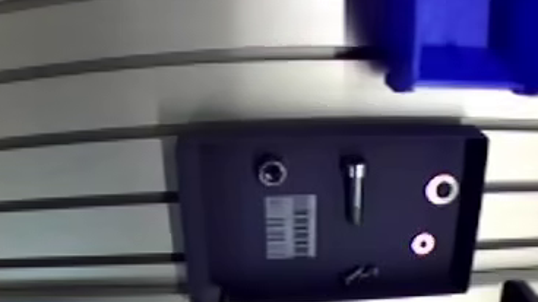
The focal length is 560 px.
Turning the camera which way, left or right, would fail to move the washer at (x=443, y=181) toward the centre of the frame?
left
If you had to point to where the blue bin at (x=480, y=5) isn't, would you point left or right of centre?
left
